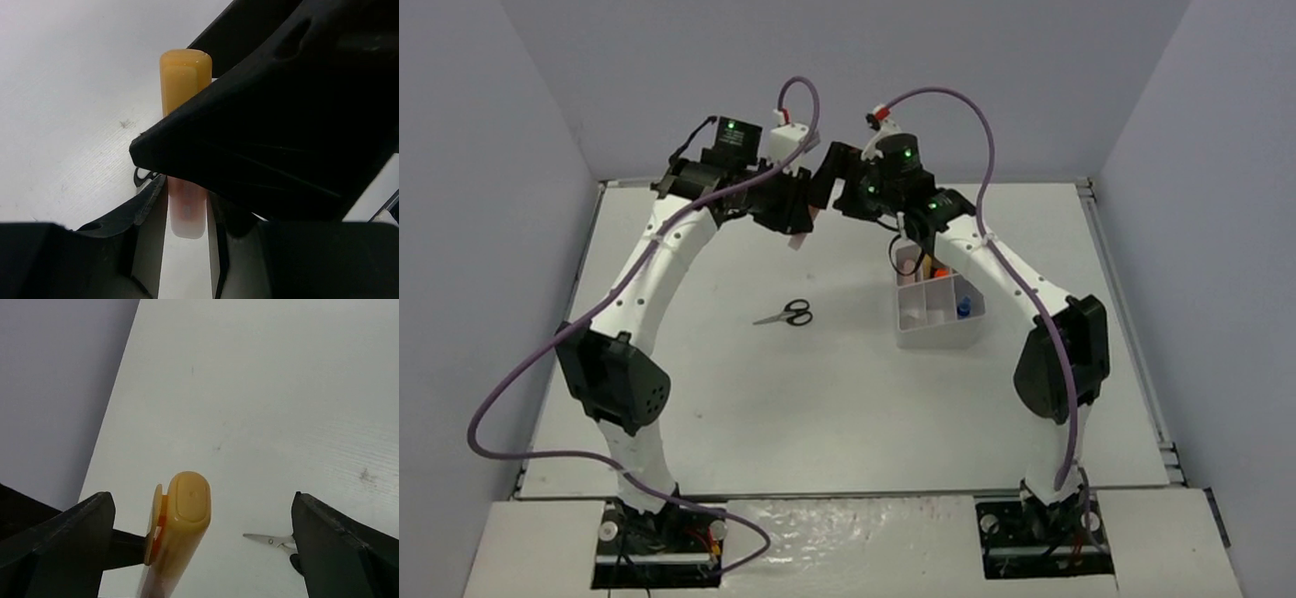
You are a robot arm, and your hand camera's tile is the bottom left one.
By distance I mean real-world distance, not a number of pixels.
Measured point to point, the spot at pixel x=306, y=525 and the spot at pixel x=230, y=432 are 0.355 meters apart.
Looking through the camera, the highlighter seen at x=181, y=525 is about 0.116 meters away.
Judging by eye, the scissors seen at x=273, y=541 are 0.410 meters from the camera.
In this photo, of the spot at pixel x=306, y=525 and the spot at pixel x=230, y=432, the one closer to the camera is the spot at pixel x=306, y=525.
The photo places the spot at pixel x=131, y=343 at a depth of 0.662 meters.
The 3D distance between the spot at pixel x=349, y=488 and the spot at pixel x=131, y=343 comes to 0.468 meters.
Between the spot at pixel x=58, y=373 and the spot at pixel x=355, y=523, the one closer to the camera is the spot at pixel x=355, y=523.
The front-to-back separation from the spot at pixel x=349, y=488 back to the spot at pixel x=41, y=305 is 0.213 meters.
